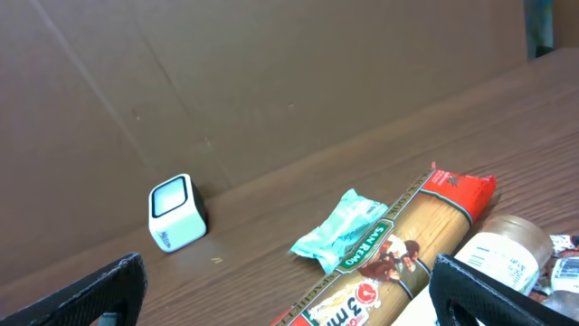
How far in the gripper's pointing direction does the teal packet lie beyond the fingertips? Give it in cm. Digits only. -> 20.2
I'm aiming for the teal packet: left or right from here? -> right
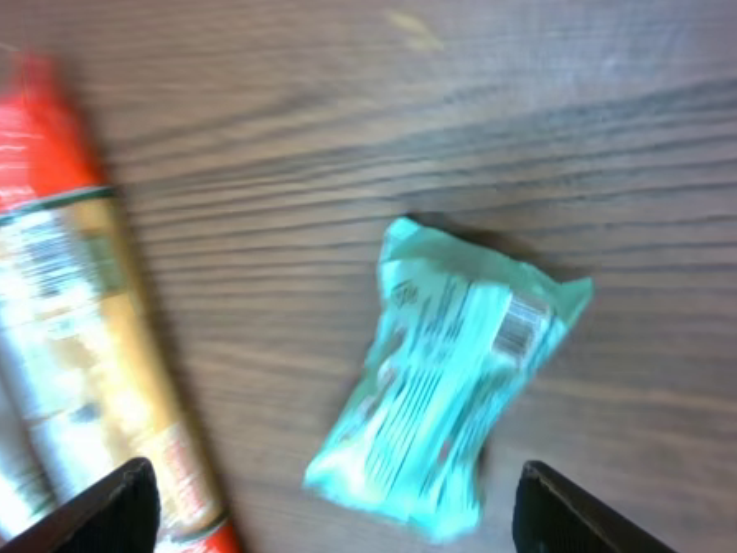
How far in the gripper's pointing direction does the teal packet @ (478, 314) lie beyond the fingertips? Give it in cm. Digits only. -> 10.8
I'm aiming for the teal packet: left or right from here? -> right
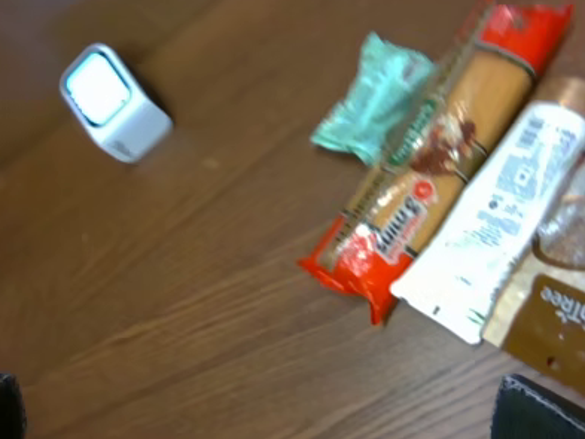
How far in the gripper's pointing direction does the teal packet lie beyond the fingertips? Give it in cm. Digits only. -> 41.0
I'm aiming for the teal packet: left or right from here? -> right
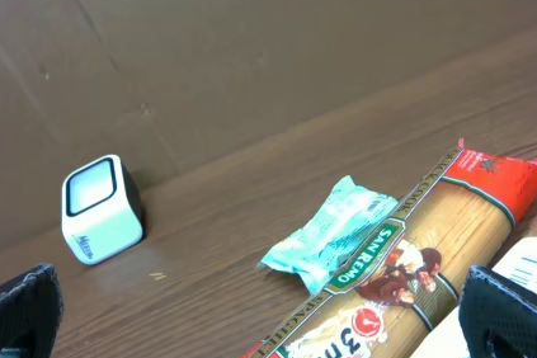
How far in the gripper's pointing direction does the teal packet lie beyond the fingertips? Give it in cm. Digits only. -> 20.1
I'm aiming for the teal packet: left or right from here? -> right
